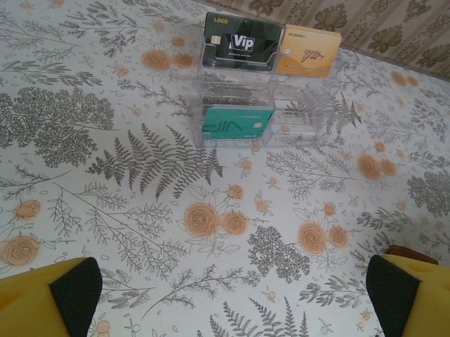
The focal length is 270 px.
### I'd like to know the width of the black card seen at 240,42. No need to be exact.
roughly 6 cm

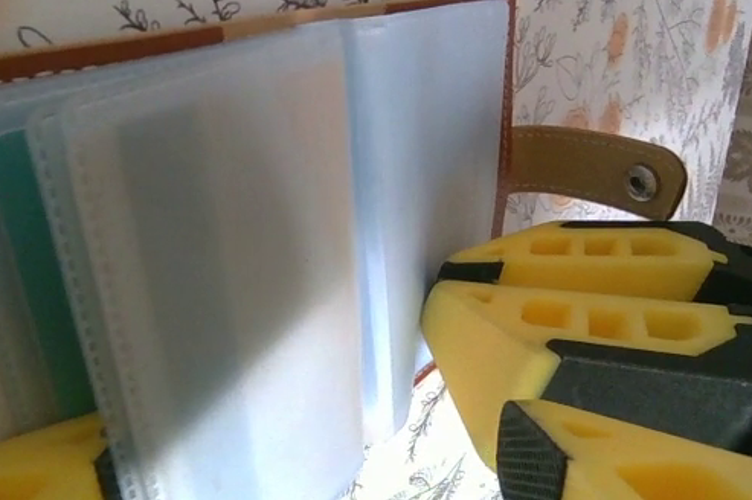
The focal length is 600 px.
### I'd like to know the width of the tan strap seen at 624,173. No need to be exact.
roughly 2 cm

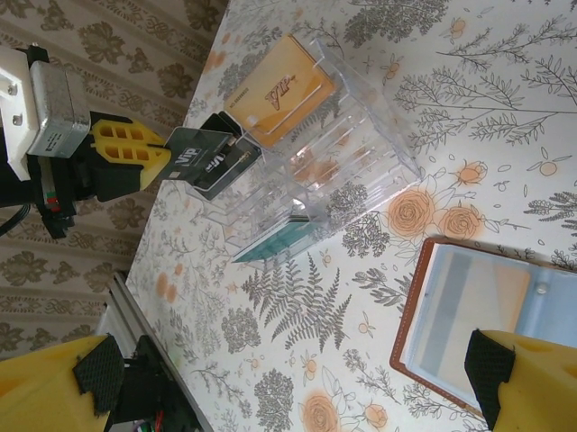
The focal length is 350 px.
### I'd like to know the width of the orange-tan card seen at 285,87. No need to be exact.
roughly 6 cm

